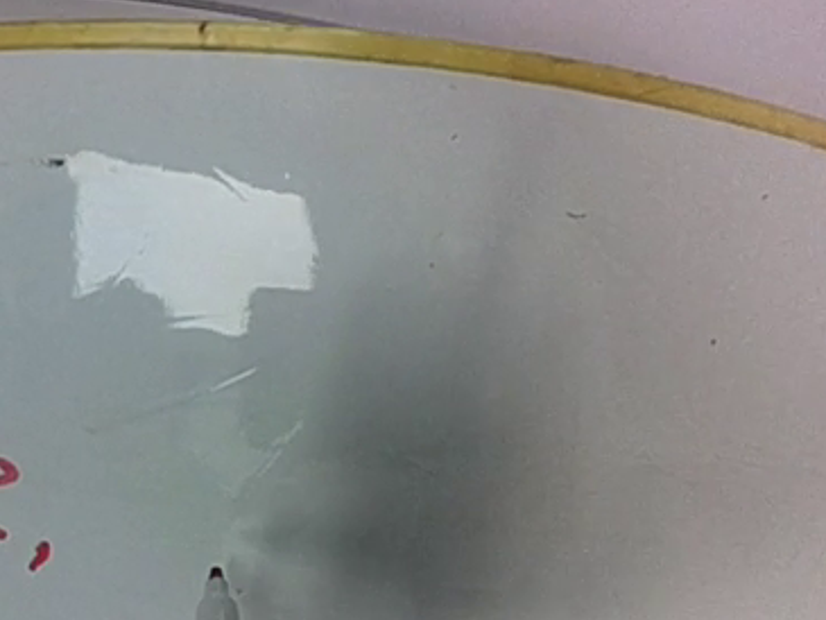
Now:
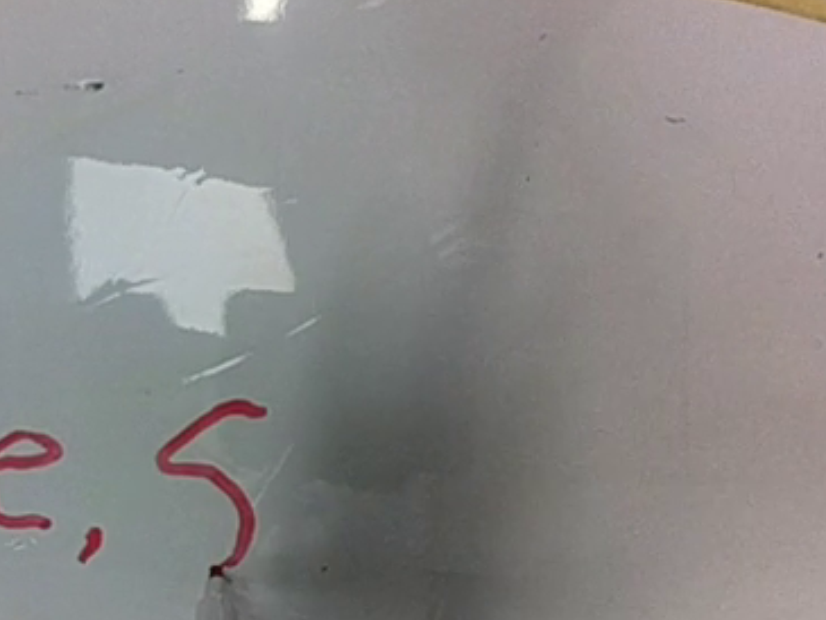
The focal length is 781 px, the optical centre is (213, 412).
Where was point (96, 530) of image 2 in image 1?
[45, 544]
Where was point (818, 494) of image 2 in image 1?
[706, 556]
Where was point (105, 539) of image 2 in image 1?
[52, 552]
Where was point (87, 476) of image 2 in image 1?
[39, 497]
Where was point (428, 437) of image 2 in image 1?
[334, 483]
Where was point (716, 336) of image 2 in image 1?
[606, 408]
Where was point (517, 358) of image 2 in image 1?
[415, 419]
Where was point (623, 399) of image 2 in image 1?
[514, 460]
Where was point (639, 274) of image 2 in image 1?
[533, 351]
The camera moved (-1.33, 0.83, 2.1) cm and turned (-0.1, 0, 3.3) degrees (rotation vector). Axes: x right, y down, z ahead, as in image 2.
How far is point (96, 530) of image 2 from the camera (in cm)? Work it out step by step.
Match in image 1: (45, 544)
Lens distortion: small
Corrected for the turn = (45, 544) rotated by (0.1, 0, -3.3) degrees = (53, 552)
Disparity in x = 53 - 96 = -43 px
Pixels from centre = 53 - 213 = -160 px
Depth = (focal length * move right - pixels from centre * move ahead) / disparity = (781 * (-1.33) - (-160) * 2.1) / (-43) = (-1038.73 - (-336)) / (-43) = -702.73 / (-43) = 16.3 cm
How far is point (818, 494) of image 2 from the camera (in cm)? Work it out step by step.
Match in image 1: (706, 556)
Lens distortion: too large to triangulate
Estimated depth ~ 12.6 cm
